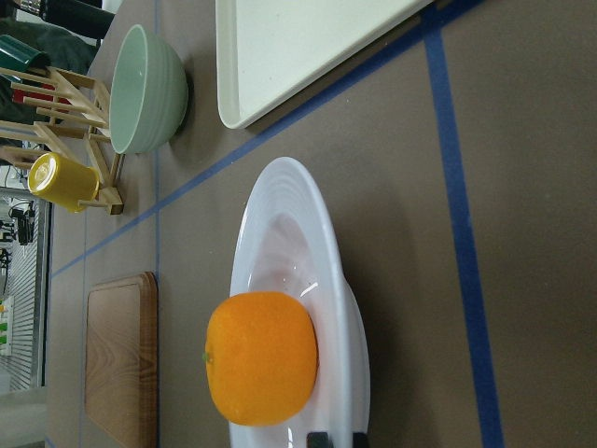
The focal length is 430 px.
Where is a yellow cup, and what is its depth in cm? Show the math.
Location: (61, 181)
Edges: (55, 203), (72, 161)
Size in the image = √((72 - 55)² + (203 - 161)²) = 45 px
Physical size ≈ 6.7 cm
Distance from the camera = focal length × physical size / size in the image = 430 × 6.7 / 45 = 64.0 cm
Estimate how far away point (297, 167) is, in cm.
20.1
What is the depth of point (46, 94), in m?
0.743
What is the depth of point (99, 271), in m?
0.739
